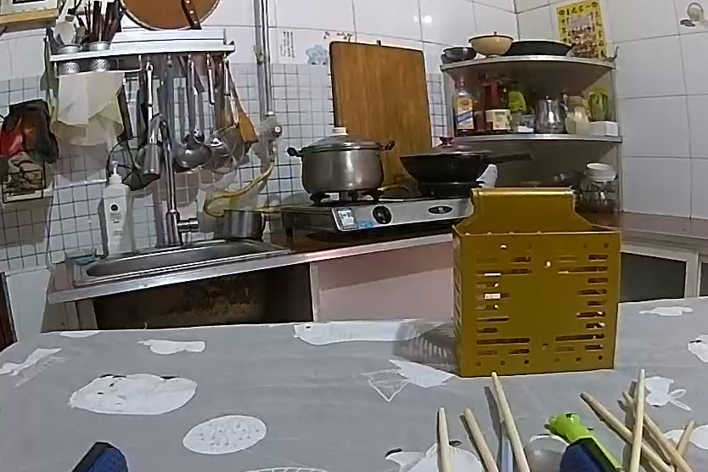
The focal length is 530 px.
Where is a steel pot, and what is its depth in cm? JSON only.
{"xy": [338, 164], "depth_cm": 147.5}
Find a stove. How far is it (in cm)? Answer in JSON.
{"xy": [394, 213], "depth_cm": 143.3}
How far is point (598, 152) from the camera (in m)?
2.022
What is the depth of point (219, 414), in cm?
41.0
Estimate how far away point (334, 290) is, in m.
1.344
